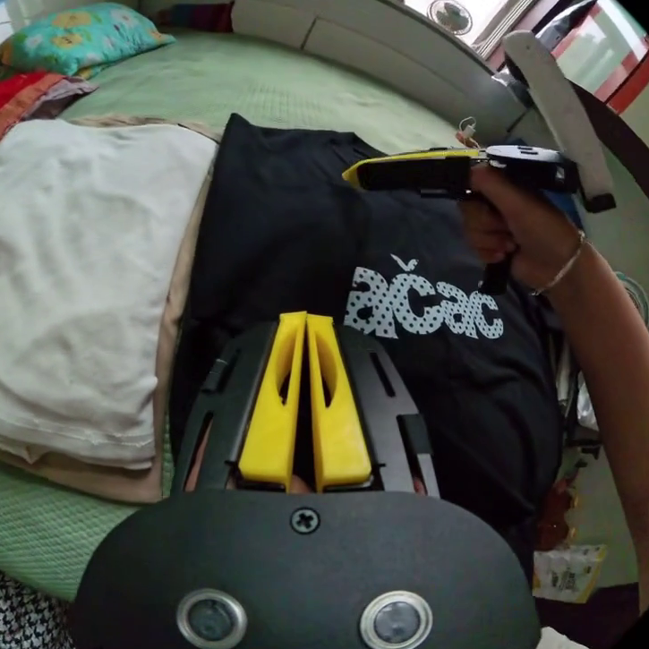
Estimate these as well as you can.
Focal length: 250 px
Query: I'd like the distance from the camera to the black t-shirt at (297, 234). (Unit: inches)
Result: Approximately 13.0 in.
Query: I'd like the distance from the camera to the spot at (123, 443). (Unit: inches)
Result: Approximately 6.1 in.
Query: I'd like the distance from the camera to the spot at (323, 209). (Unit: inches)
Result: Approximately 14.5 in.
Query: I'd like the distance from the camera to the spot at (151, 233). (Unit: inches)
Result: Approximately 8.4 in.
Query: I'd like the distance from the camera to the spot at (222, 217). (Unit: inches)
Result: Approximately 11.1 in.
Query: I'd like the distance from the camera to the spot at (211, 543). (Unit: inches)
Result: Approximately 1.5 in.
